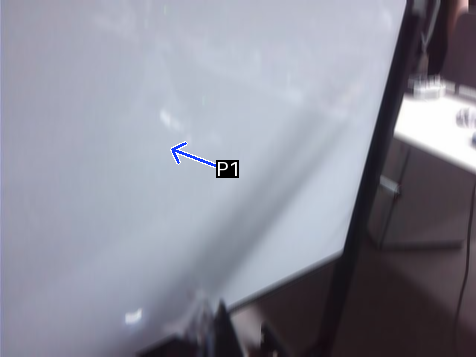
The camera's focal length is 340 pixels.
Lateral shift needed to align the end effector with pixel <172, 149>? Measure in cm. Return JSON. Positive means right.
{"right_cm": -7.9}
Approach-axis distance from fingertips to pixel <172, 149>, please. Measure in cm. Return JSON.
{"result_cm": 30.0}
